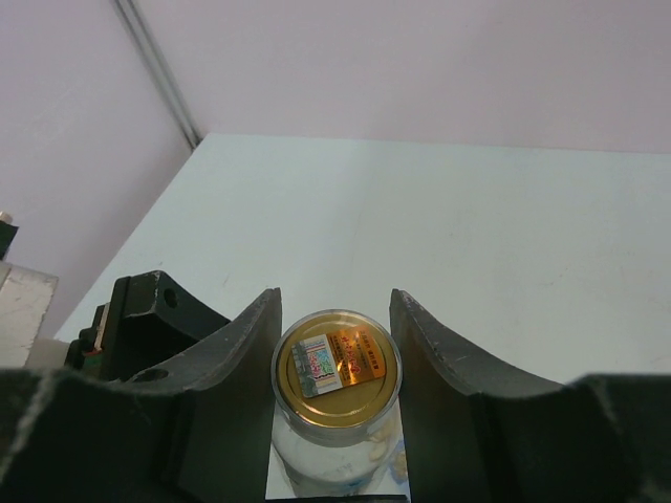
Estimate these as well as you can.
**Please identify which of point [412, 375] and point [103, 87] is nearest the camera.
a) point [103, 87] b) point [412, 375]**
b

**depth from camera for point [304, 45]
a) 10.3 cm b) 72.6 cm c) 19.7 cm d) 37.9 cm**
b

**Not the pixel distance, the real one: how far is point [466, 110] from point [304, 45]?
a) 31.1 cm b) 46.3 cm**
a

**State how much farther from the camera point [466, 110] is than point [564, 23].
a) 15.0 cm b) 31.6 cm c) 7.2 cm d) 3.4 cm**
a

